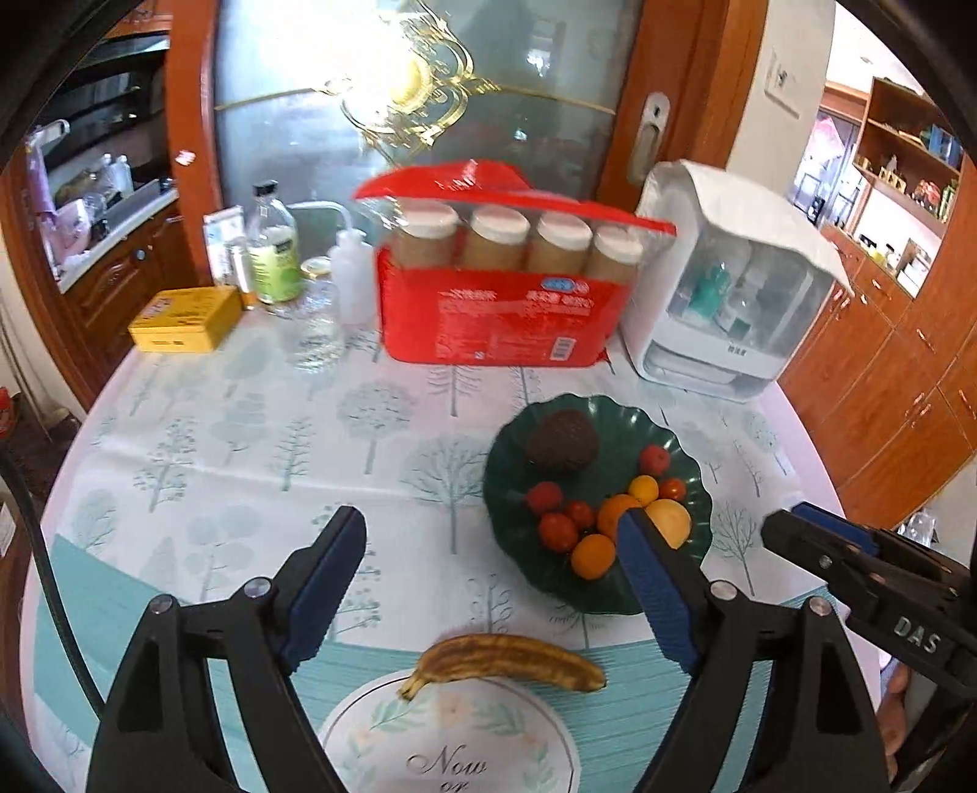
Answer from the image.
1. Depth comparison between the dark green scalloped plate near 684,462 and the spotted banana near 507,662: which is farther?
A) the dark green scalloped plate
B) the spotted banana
A
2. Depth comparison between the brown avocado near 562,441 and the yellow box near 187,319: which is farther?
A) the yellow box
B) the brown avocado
A
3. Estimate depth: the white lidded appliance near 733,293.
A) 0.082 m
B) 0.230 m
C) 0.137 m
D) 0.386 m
D
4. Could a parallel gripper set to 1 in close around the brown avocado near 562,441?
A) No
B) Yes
A
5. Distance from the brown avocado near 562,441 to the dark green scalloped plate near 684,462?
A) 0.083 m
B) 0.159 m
B
